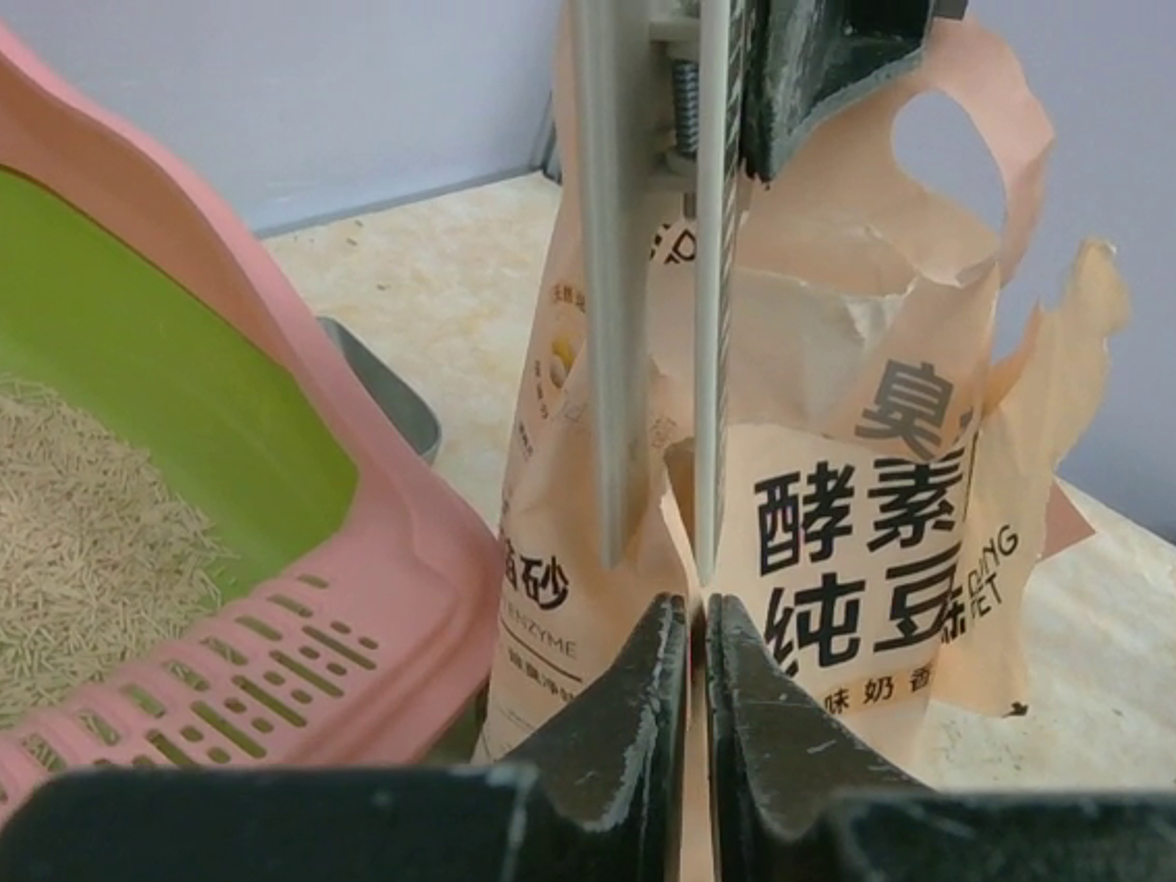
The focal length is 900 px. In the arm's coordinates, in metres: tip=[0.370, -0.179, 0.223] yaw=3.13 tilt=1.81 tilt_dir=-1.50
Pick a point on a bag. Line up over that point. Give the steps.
Bag: at (903, 436)
Spot straight below the gripper: (694, 613)
Offset right in the image ≈ 0.034 m
Offset up in the image ≈ 0.036 m
Image right, in the arm's axes = (cos(yaw), sin(yaw)) = (cos(3.13), sin(3.13)) = (-1.000, 0.012)
Image up, in the arm's axes = (-sin(yaw), cos(yaw)) = (-0.012, -1.000)
Move = offset right · image right + offset up · image up = 0.034 · (-1.000, 0.012) + 0.036 · (-0.012, -1.000) = (-0.034, -0.036) m
Goal = tip + move = (0.370, -0.179) + (-0.034, -0.036) = (0.336, -0.215) m
Length of the move = √((-0.034)² + (-0.036)²) = 0.050 m
Lined up already (within 0.02 m)? 0.050 ≥ 0.02, so no
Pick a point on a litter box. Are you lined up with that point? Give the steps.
Litter box: at (17, 243)
Spot straight below the gripper: (694, 613)
Offset right in the image ≈ -0.275 m
Offset up in the image ≈ 0.277 m
Image right, in the arm's axes = (cos(yaw), sin(yaw)) = (cos(3.13), sin(3.13)) = (-1.000, 0.012)
Image up, in the arm's axes = (-sin(yaw), cos(yaw)) = (-0.012, -1.000)
Move = offset right · image right + offset up · image up = -0.275 · (-1.000, 0.012) + 0.277 · (-0.012, -1.000) = (0.272, -0.280) m
Goal = tip + move = (0.370, -0.179) + (0.272, -0.280) = (0.642, -0.459) m
Length of the move = √(0.272² + (-0.280)²) = 0.390 m
Lined up (within 0.02 m)? 0.390 ≥ 0.02, so no
